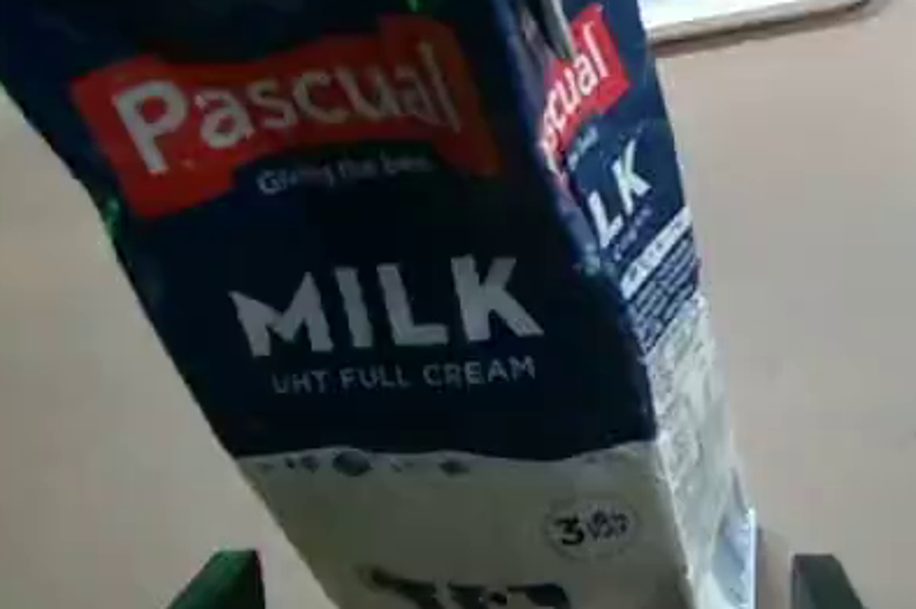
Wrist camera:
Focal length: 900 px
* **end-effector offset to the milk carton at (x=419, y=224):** Left 0.012 m / up 0.062 m / back 0.034 m
